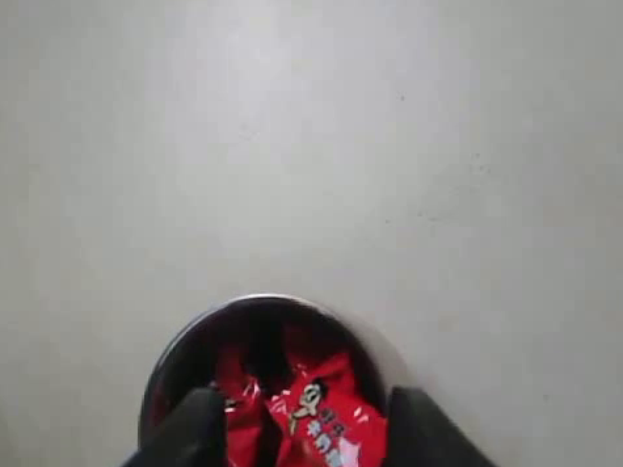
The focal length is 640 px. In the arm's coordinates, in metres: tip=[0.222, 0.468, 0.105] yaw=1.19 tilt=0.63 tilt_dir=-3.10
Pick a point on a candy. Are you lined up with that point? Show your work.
Candy: at (328, 451)
Spot straight below the gripper: (358, 425)
Gap right in the picture: about -0.008 m
Gap up in the picture: about -0.007 m
Picture right, in the arm's axes = (cos(yaw), sin(yaw)) = (cos(1.19), sin(1.19)) = (0.372, 0.928)
Picture up, in the arm's axes = (-sin(yaw), cos(yaw)) = (-0.928, 0.372)
Move = gap right * picture right + gap up * picture up = -0.008 * (0.372, 0.928) + (-0.007) * (-0.928, 0.372) = (0.004, -0.010) m
Goal = tip + move = (0.222, 0.468) + (0.004, -0.010) = (0.226, 0.458) m
Distance to move = sqrt(0.004^2 + (-0.010)^2) = 0.011 m
Lined up (within 0.02 m)? 0.011 < 0.02, so yes
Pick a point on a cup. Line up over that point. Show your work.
Cup: at (261, 302)
Spot straight below the gripper: (358, 425)
Gap right in the picture: about -0.025 m
Gap up in the picture: about 0.031 m
Picture right, in the arm's axes = (cos(yaw), sin(yaw)) = (cos(1.19), sin(1.19)) = (0.372, 0.928)
Picture up, in the arm's axes = (-sin(yaw), cos(yaw)) = (-0.928, 0.372)
Move = gap right * picture right + gap up * picture up = -0.025 * (0.372, 0.928) + 0.031 * (-0.928, 0.372) = (-0.038, -0.012) m
Goal = tip + move = (0.222, 0.468) + (-0.038, -0.012) = (0.184, 0.456) m
Distance to move = sqrt((-0.038)^2 + (-0.012)^2) = 0.040 m
Lined up already (within 0.02 m)? 0.040 >= 0.02, so no
